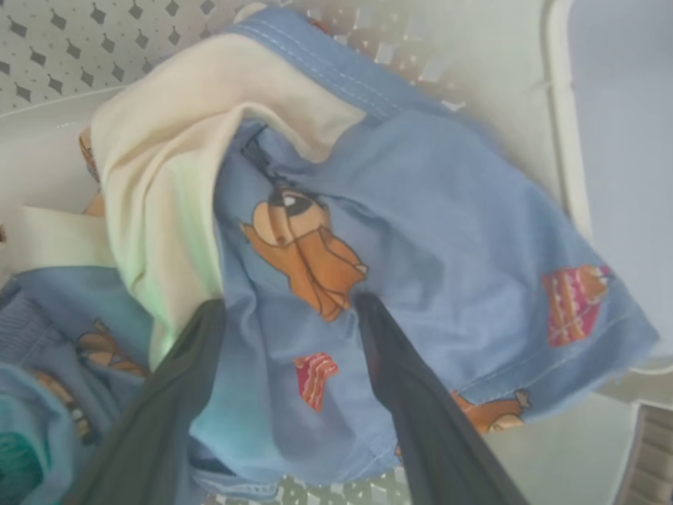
**Question:** Looking at this photo, what's the depth of the surface at <83, 249>? I need it in cm. Roughly is fine. Don't use digits.
**Answer:** eleven centimetres

**Question:** What is the depth value of the surface at <632, 211>? I need it in cm. Roughly is fine. Don't use digits.
**Answer:** thirty-three centimetres

**Question:** Which of the surface at <31, 271> or the surface at <657, 250> is the shorter distance from the camera?
**Answer:** the surface at <31, 271>

